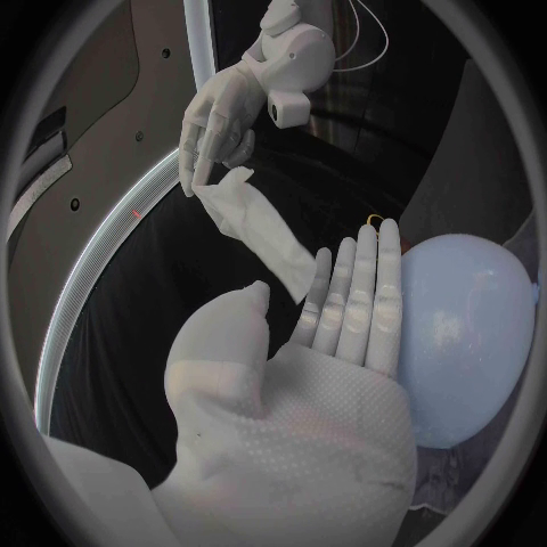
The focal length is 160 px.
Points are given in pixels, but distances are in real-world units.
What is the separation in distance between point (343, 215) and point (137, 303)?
1.405 meters

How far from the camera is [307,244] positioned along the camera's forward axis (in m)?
0.852

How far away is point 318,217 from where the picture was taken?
92.8 centimetres

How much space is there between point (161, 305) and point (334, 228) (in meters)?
1.094

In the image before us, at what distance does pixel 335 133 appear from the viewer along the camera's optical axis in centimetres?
85.4

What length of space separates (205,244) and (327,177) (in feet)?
3.169

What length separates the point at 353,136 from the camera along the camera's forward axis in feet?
2.596

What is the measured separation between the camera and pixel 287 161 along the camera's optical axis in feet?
3.809

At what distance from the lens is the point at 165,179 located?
101.9 centimetres

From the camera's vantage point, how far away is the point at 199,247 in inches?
34.41

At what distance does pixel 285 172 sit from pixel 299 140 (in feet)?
0.784

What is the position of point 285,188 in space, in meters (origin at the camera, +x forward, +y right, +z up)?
(1.034, 0.074, 0.492)

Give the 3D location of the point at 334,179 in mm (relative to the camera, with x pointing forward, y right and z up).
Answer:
(1055, 458, 590)

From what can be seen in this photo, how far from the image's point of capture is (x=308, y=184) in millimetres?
1044

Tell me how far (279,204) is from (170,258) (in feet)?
2.518

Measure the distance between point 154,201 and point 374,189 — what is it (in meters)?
1.757

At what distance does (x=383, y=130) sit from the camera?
64.6 centimetres

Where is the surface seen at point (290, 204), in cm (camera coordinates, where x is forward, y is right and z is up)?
(97.6, 9.9, 37.2)

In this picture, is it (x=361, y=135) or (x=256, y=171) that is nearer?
(x=361, y=135)

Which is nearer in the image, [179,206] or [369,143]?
[369,143]
